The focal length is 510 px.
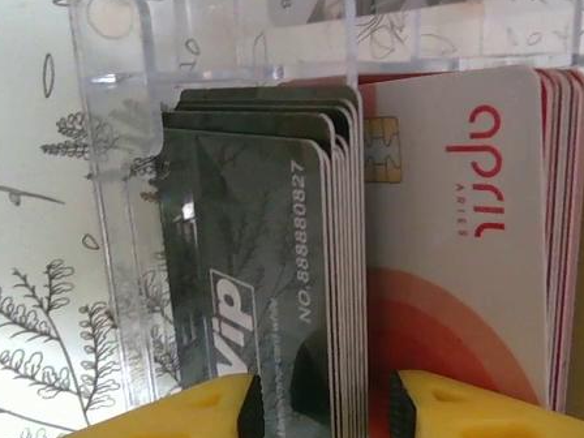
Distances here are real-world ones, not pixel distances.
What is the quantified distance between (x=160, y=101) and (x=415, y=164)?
63 mm

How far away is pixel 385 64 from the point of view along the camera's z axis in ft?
0.477

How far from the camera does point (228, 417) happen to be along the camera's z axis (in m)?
0.074

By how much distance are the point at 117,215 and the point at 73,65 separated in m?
0.033

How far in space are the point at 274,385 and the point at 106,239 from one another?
0.167ft

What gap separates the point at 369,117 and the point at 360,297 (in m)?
0.030

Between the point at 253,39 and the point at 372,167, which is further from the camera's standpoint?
the point at 253,39

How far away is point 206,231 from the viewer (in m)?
0.104

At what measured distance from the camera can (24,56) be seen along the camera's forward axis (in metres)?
0.101

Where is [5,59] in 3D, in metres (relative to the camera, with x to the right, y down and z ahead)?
(-0.055, -0.031, 0.099)

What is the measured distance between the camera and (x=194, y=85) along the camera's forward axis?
119mm

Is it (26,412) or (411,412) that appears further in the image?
(26,412)

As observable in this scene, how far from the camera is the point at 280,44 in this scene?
0.416 ft

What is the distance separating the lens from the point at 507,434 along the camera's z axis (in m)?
0.070

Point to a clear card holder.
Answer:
(120, 149)

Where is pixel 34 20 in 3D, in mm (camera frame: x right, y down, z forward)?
(-50, -39, 100)

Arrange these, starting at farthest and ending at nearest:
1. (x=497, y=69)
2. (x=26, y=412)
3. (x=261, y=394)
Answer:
(x=26, y=412) > (x=261, y=394) > (x=497, y=69)

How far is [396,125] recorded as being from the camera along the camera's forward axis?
8.1cm
